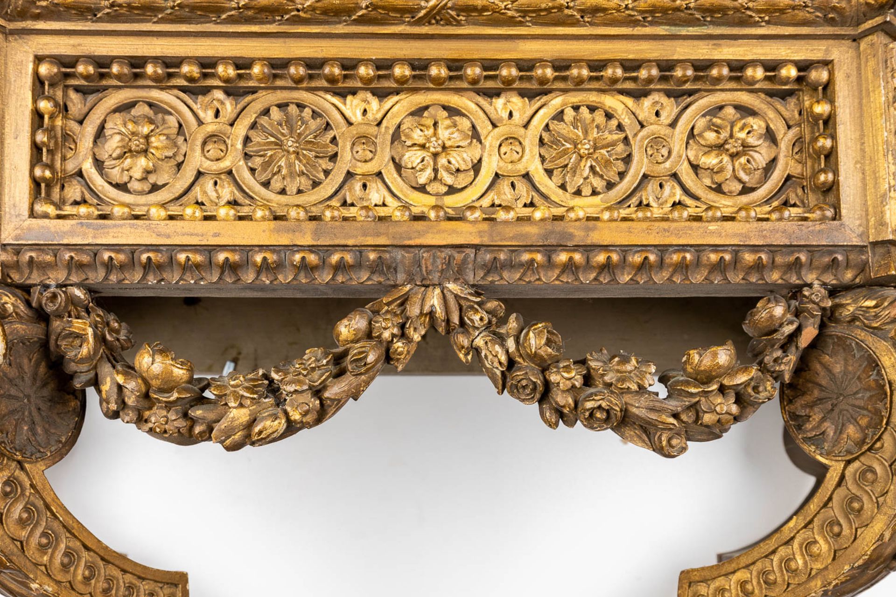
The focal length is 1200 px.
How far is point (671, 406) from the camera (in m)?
0.671
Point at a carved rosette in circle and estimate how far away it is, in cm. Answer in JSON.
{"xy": [837, 398], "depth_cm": 71.0}
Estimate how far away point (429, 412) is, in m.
0.805
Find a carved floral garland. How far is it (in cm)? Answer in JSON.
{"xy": [397, 337], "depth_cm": 68.4}
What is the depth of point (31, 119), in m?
0.680
